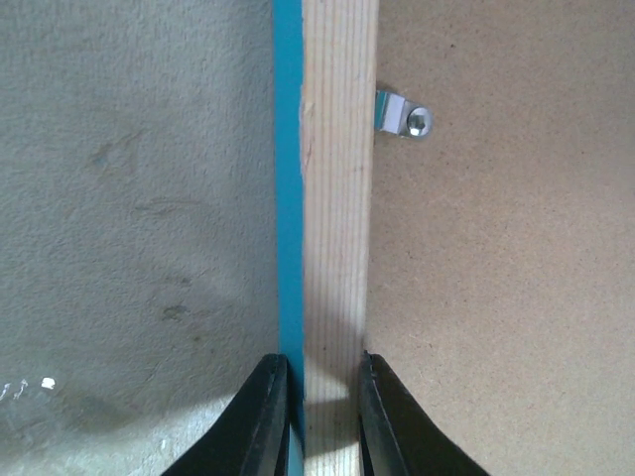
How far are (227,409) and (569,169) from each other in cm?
12.3

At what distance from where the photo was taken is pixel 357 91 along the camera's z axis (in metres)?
0.070

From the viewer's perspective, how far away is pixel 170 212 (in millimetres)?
82

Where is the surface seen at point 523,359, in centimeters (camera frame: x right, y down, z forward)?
(7.3, 4.3, 13.7)

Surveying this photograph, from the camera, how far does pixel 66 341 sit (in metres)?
0.080

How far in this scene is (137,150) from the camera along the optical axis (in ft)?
0.253

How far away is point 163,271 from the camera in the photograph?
0.084 meters

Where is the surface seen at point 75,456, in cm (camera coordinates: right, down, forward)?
(-5.5, 4.9, 8.7)

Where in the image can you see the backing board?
(506,279)

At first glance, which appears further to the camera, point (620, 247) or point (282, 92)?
point (620, 247)

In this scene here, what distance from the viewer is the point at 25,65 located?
2.66 inches

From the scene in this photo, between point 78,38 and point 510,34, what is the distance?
0.336 feet

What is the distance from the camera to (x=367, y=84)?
70 mm

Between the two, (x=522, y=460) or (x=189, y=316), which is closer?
(x=189, y=316)

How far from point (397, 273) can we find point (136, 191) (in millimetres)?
68

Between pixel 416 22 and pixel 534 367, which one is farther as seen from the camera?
pixel 534 367

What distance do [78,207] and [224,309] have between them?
0.037 metres

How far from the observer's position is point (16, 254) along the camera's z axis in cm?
7.3

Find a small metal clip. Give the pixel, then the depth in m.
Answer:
(406, 118), 0.086 m
